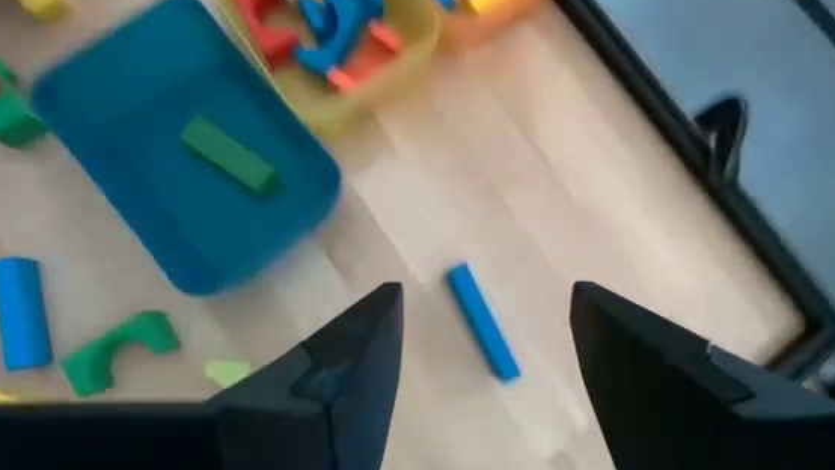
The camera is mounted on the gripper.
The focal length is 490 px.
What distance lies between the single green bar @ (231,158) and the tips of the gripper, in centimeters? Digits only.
31.7

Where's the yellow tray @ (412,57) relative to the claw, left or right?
left

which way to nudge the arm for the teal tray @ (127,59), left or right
left

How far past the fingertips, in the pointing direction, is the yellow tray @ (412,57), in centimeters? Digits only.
27.1

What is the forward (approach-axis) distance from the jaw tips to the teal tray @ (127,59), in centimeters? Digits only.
27.1

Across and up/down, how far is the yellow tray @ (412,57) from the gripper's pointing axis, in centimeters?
3.3 left; 4.5 up

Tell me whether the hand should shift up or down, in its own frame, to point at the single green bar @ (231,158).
down

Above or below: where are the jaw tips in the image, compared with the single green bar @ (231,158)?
below

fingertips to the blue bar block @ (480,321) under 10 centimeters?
no

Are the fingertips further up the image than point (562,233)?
no

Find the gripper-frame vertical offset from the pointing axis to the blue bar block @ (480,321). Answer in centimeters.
13.4 down

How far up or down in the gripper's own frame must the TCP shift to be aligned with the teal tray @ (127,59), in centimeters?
4.5 up

